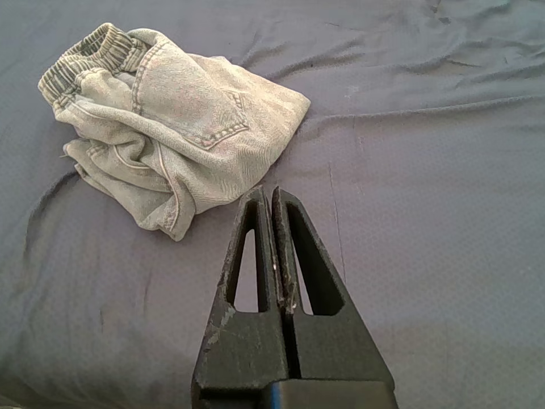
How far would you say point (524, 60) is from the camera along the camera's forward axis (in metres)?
0.659

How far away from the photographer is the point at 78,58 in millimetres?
460

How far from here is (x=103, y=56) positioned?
0.488 meters

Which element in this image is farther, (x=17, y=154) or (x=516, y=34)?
(x=516, y=34)

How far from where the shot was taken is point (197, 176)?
0.382 metres

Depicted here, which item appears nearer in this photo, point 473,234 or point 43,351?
point 43,351

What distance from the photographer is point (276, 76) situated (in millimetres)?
592

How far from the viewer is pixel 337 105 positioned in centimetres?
56.0

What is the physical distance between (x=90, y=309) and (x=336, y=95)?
45.2cm

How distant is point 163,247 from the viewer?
40.1cm

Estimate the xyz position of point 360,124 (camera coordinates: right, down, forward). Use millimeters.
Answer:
(126, -114, 539)

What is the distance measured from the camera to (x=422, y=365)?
36.2 centimetres

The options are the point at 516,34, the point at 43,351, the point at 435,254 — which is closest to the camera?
the point at 43,351

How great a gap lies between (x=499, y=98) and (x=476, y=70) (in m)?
0.072

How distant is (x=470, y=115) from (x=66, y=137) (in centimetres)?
59.2

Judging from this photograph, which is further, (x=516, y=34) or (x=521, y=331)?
(x=516, y=34)

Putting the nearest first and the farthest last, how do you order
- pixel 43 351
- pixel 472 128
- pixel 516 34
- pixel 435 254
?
pixel 43 351 → pixel 435 254 → pixel 472 128 → pixel 516 34

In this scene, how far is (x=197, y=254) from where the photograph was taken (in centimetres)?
40.0

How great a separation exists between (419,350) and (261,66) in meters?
0.471

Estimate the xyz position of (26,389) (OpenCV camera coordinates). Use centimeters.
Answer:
(-26.0, 19.6, 35.7)

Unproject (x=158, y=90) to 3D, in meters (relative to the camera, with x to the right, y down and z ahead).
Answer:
(-0.132, -0.131, 0.410)

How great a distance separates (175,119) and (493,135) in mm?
449

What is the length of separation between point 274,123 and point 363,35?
34.2 cm
